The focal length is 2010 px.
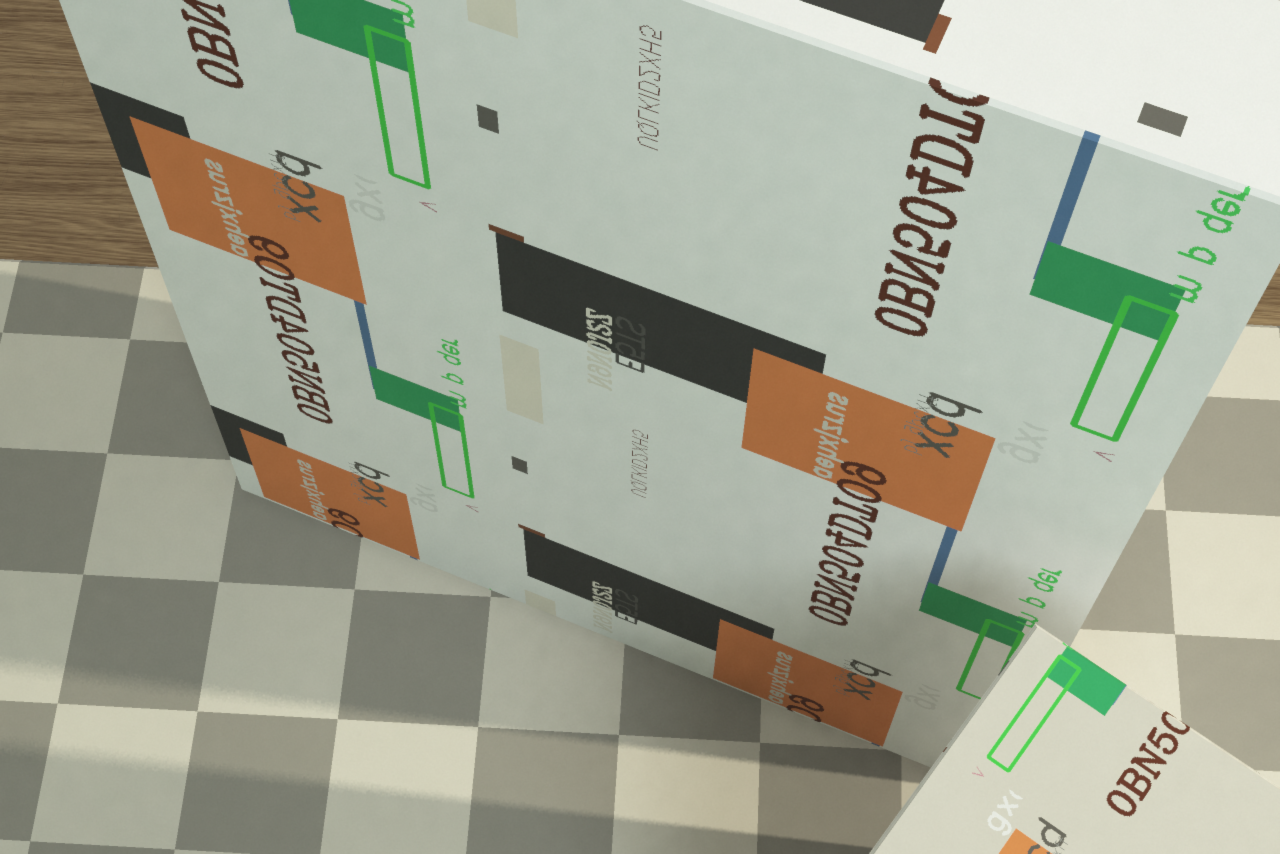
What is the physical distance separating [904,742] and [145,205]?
23.9cm

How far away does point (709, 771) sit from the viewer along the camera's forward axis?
53.9 centimetres

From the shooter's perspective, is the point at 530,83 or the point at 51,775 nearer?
the point at 530,83

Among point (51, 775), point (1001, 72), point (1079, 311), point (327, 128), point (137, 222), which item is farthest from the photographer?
point (137, 222)

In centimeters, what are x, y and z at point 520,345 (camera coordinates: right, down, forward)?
(-2.5, -1.7, 42.9)

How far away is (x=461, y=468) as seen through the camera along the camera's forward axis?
498mm

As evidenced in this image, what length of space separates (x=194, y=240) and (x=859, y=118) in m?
0.19

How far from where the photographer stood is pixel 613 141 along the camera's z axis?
0.35 meters

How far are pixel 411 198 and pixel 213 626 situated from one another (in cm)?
20.4

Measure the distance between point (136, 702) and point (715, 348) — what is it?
0.759 ft

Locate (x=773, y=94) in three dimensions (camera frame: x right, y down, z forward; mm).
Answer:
(21, -53, 320)

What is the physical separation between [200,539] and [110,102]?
18.6cm

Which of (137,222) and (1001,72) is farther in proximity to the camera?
(137,222)

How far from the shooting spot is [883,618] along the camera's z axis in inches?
18.53

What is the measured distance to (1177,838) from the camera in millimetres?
367

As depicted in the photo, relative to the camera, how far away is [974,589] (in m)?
0.44

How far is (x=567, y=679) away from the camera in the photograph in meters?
0.55

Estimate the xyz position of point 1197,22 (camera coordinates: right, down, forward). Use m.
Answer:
(0.085, -0.062, 0.307)

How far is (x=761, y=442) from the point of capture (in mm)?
421

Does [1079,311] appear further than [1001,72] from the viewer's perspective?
Yes

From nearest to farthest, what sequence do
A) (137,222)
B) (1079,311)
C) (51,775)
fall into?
(1079,311), (51,775), (137,222)

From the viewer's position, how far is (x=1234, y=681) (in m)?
0.55

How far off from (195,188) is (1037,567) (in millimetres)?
195
